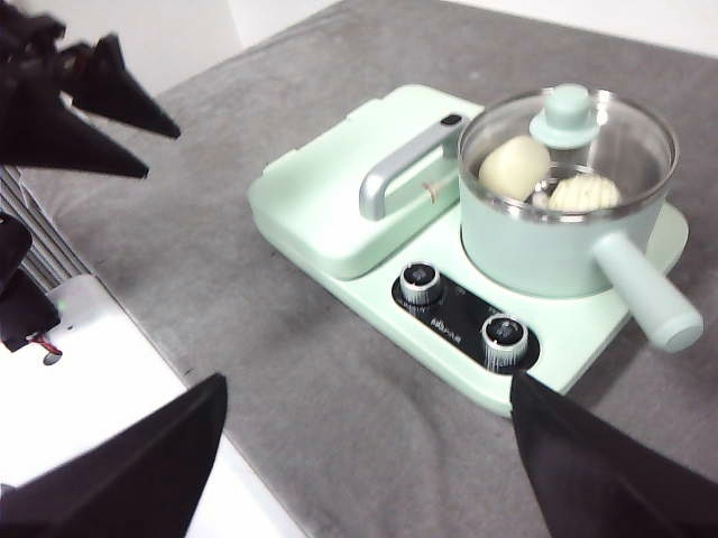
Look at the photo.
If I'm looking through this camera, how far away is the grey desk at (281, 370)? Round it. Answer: 46 centimetres from the camera.
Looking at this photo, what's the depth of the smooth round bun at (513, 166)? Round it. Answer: Roughly 41 centimetres.
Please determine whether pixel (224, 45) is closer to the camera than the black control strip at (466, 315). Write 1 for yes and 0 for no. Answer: 0
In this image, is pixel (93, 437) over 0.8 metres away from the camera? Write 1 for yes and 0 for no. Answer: 0
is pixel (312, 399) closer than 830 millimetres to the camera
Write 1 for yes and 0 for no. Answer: 1
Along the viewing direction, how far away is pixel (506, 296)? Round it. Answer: I'd estimate 41 centimetres.
